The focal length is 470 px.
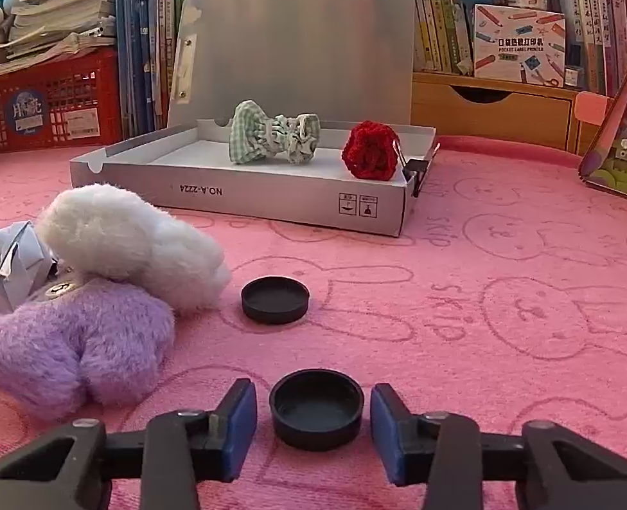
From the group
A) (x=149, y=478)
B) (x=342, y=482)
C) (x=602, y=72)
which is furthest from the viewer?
(x=602, y=72)

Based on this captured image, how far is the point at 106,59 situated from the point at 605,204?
65.5 centimetres

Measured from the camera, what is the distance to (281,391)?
0.165 meters

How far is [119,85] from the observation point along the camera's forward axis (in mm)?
632

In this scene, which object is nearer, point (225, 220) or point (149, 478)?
point (149, 478)

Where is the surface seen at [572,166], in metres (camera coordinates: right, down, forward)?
(0.316, -0.111, 0.518)

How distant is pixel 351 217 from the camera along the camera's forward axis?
32.4cm

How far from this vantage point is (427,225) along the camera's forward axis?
1.123 ft

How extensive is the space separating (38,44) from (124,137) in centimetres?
20.9

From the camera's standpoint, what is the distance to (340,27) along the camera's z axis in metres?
0.550

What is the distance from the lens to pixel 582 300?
0.798ft

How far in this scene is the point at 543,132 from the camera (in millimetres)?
542

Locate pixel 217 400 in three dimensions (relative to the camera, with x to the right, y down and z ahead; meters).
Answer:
(-0.038, 0.057, 0.180)

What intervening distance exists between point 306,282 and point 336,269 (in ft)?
0.080

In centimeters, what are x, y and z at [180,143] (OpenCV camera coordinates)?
(-16.0, -13.7, 55.6)

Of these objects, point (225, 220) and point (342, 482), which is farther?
point (225, 220)

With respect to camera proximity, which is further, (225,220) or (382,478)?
(225,220)

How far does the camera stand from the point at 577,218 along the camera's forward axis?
1.183ft

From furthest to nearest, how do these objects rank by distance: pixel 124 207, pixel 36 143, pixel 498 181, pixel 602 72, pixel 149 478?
pixel 36 143
pixel 602 72
pixel 498 181
pixel 124 207
pixel 149 478

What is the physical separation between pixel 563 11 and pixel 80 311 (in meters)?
0.629

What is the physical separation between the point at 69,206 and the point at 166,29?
1.727 feet

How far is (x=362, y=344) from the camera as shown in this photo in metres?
0.214
